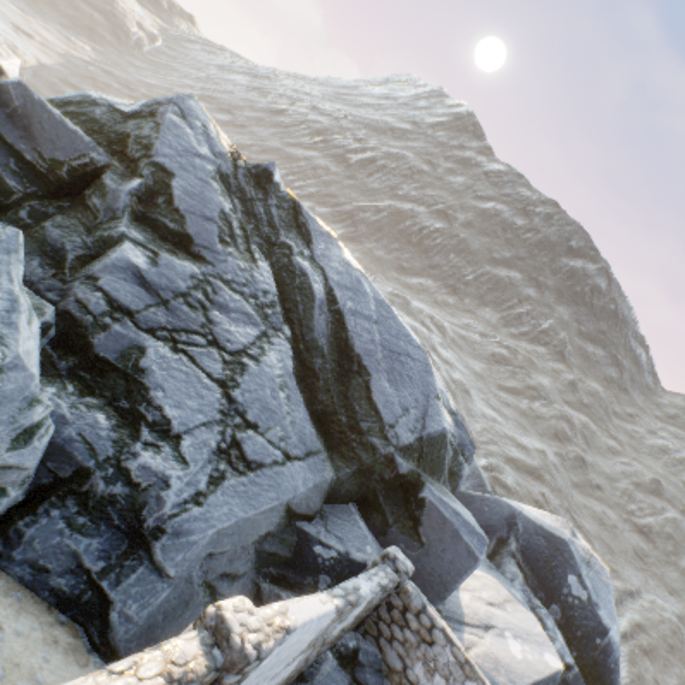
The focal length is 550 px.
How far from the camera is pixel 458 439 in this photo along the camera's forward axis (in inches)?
708

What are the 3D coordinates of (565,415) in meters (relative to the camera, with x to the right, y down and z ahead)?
(25.37, 8.26, 60.32)

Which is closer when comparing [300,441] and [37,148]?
[300,441]

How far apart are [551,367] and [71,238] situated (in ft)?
233

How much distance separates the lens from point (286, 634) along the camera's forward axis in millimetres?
6988

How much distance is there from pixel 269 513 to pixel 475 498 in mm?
12101

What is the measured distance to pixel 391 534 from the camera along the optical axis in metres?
13.5

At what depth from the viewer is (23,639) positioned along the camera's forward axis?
8.11 metres

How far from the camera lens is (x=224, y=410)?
35.0ft

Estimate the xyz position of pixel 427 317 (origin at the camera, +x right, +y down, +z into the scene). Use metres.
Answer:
(9.54, -2.75, 59.54)

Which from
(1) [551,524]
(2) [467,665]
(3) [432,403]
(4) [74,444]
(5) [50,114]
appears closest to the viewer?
(4) [74,444]

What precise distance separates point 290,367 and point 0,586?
20.4ft

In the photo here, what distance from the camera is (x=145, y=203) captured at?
12.9 m

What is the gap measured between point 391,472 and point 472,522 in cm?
286

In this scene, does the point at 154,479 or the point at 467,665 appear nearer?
the point at 154,479

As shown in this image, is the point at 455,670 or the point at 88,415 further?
the point at 455,670

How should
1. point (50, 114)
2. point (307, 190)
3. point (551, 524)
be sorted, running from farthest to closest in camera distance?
point (307, 190) > point (551, 524) > point (50, 114)

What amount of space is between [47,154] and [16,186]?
3.43 ft

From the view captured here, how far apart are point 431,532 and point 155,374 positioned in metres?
7.67

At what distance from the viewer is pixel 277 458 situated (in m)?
10.8

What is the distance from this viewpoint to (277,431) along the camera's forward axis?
11.3 metres

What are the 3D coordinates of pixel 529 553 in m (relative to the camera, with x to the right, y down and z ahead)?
(6.68, 7.46, 19.10)

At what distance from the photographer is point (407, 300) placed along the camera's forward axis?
56.7 meters
